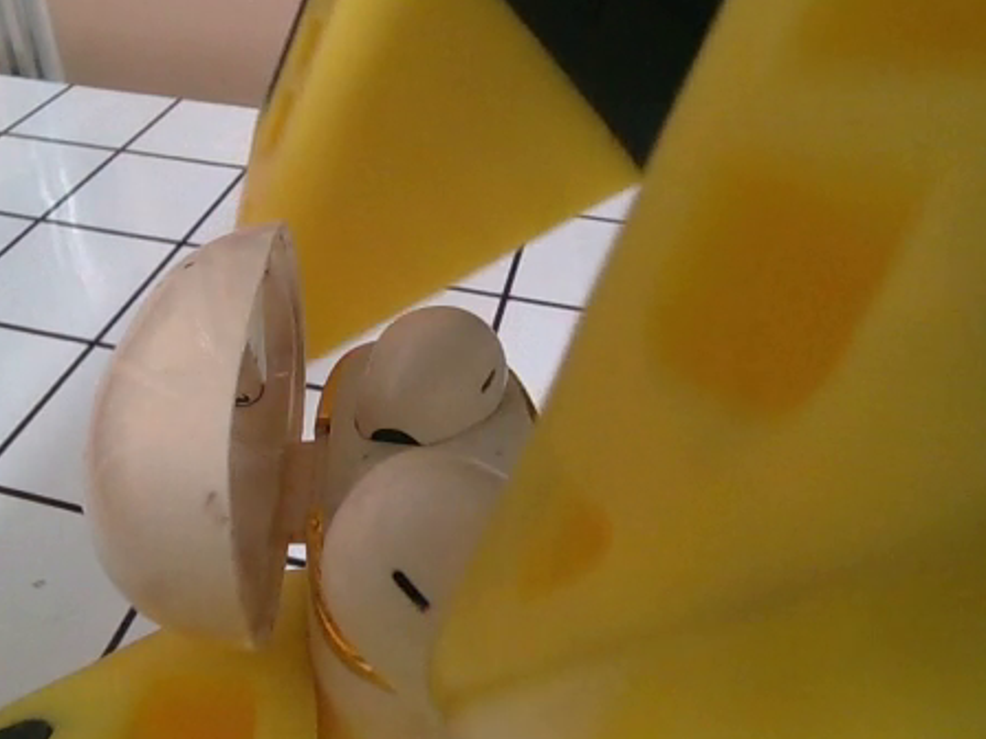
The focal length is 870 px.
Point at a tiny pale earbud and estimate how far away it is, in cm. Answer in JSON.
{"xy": [439, 372], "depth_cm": 8.4}
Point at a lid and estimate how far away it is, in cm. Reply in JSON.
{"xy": [199, 410], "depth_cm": 6.4}
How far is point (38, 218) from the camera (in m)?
0.555
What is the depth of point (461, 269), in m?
0.126
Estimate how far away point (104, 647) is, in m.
0.318
